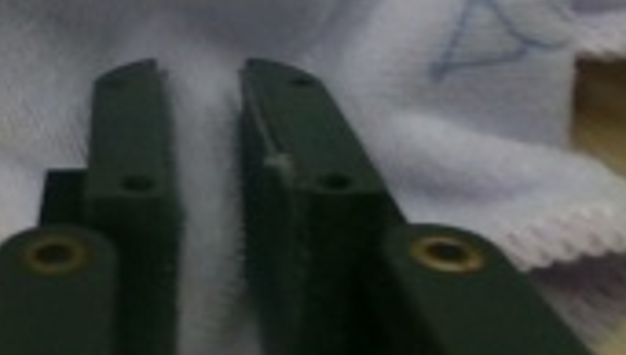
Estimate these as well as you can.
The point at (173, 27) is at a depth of 112 millimeters.
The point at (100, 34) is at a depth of 109 millimeters.
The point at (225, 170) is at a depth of 104 millimeters.
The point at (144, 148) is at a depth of 85 millimeters.
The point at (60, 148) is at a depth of 102 millimeters.
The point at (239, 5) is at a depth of 111 millimeters.
